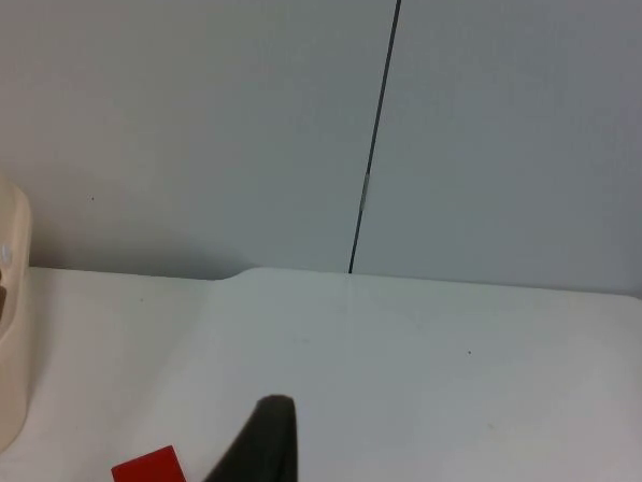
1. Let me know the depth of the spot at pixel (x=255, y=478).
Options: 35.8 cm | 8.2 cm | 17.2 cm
8.2 cm
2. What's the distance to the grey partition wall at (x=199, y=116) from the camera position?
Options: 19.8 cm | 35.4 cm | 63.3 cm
63.3 cm
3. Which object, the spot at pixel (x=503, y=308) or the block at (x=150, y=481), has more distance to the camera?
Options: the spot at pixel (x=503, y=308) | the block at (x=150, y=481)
the spot at pixel (x=503, y=308)
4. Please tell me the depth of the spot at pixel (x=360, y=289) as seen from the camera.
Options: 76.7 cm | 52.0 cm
76.7 cm
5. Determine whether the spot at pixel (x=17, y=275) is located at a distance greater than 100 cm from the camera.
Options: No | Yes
No
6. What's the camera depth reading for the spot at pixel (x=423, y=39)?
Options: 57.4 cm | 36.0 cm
57.4 cm
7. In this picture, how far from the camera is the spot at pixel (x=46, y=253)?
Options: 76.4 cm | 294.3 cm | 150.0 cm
76.4 cm
